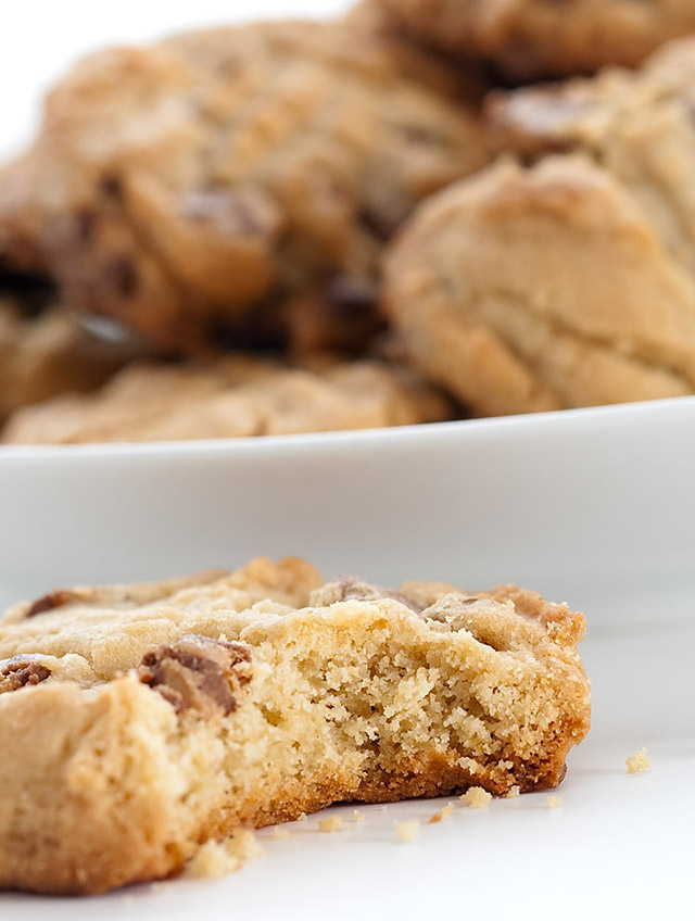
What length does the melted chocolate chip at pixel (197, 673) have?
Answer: roughly 12 mm
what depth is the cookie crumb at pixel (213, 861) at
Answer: roughly 192 mm
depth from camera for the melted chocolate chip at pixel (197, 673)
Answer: roughly 202 mm
